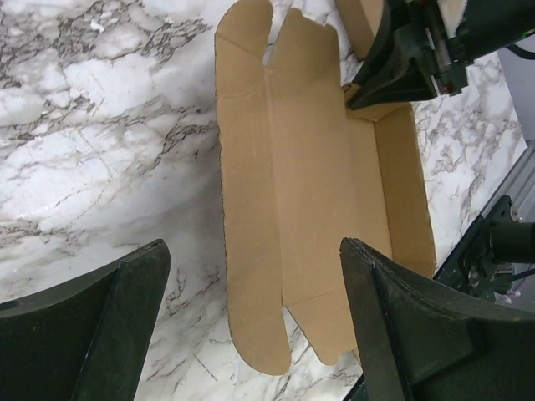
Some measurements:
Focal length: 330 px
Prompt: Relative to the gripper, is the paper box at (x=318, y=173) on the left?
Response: nope

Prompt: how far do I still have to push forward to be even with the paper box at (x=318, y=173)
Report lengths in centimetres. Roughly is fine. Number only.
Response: 11

